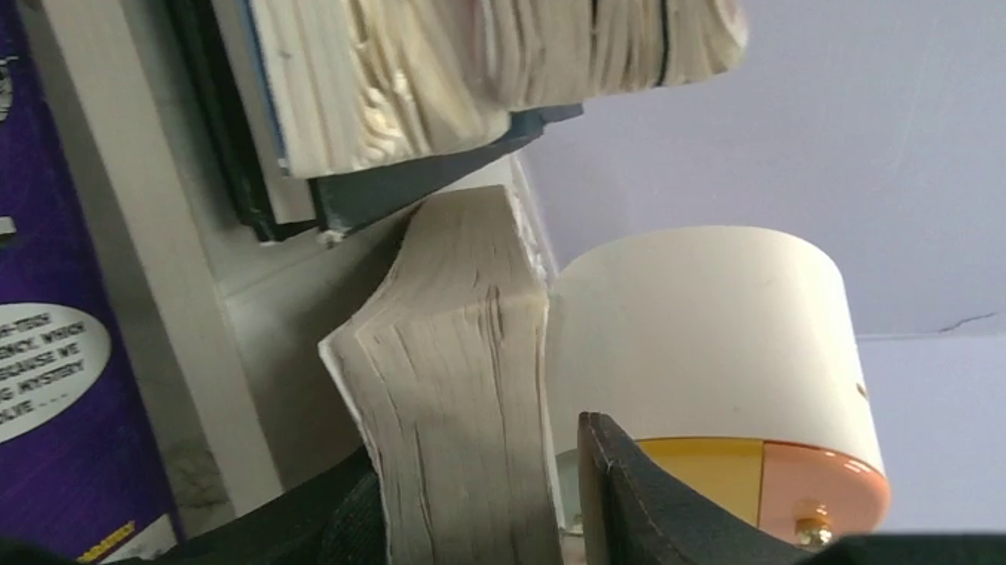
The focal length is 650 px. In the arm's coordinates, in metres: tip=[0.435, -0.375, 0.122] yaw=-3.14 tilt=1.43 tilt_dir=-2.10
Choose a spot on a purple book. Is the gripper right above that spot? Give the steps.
Purple book: pixel (27, 461)
Going straight down, the gripper lands at: (197, 425)
Error right in the image ~ -0.044 m
Error up in the image ~ -0.008 m
Image right, in the arm's axes = (cos(yaw), sin(yaw)) = (cos(-3.14), sin(-3.14)) = (-1.000, -0.002)
Image up, in the arm's axes = (-sin(yaw), cos(yaw)) = (0.002, -1.000)
Move = error right * image right + error up * image up = -0.044 * (-1.000, -0.002) + (-0.008) * (0.002, -1.000) = (0.044, 0.008) m
Target = tip + move = (0.435, -0.375) + (0.044, 0.008) = (0.479, -0.367) m
Distance to move = sqrt(0.044**2 + 0.008**2) = 0.045 m
Lined up (within 0.02 m)? 0.045 >= 0.02, so no
